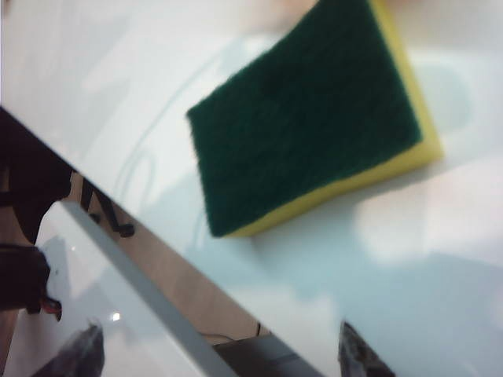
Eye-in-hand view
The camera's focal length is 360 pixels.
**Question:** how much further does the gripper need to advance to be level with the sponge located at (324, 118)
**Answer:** approx. 2.5 inches

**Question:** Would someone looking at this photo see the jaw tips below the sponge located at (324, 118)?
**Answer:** yes

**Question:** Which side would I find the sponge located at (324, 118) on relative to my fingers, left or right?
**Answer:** right

